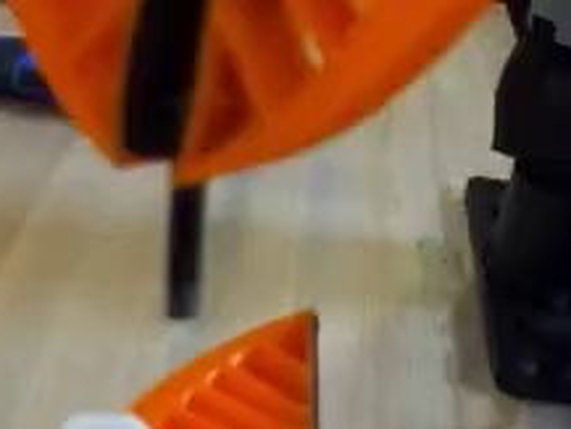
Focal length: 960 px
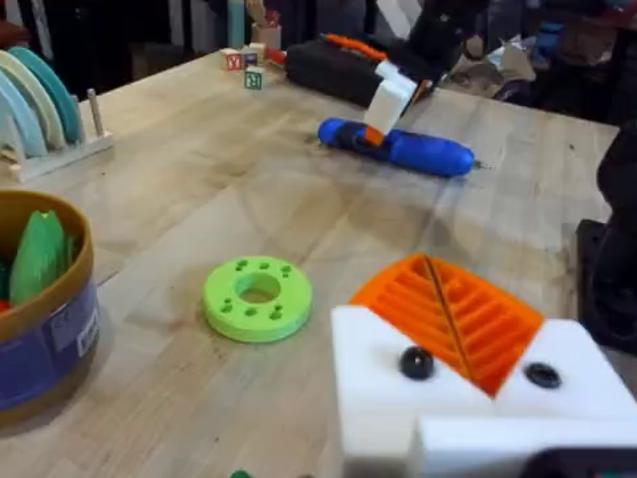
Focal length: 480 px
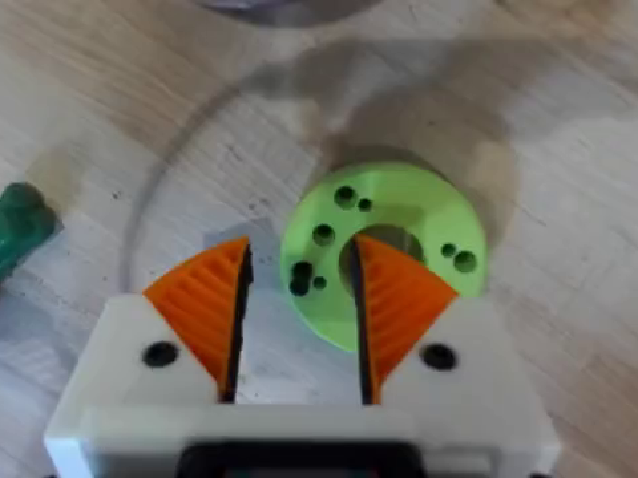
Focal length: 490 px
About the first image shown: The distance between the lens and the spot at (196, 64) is 11.3 centimetres.
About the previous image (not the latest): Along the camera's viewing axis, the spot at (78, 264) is 27.0 centimetres out.
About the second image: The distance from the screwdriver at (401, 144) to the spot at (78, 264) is 44.3 centimetres.
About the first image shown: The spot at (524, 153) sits 43.4 centimetres from the camera.
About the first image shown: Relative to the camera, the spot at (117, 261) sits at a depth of 48.8 centimetres.
